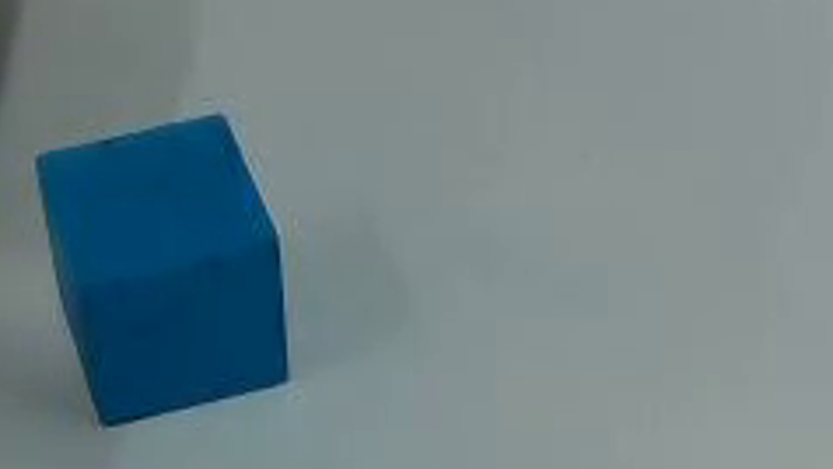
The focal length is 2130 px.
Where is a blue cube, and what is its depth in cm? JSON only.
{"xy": [162, 232], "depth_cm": 49.7}
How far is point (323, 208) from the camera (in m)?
0.574
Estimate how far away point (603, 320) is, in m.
0.542
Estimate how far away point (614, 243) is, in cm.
56.0
